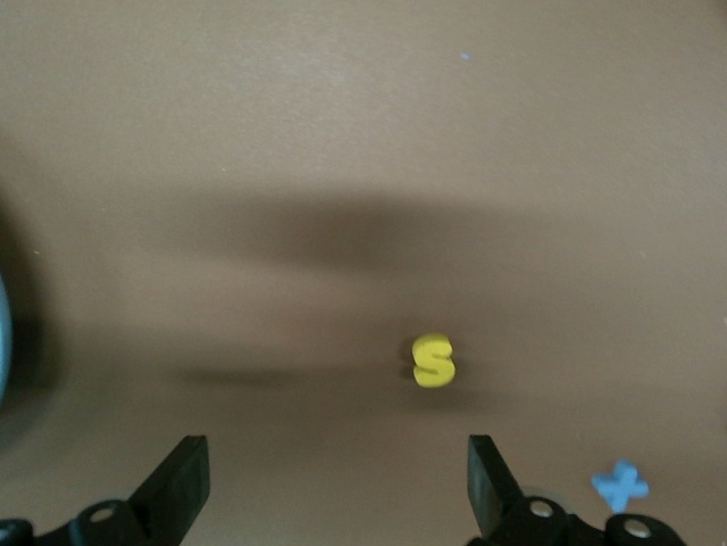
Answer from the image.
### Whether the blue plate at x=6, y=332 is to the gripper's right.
no

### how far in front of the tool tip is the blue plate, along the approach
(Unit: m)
0.02 meters

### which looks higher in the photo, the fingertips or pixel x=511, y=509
the fingertips

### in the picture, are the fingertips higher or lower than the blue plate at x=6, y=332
lower

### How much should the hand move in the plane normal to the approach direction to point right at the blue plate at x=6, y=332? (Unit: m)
0.14 meters left / 0.04 meters up

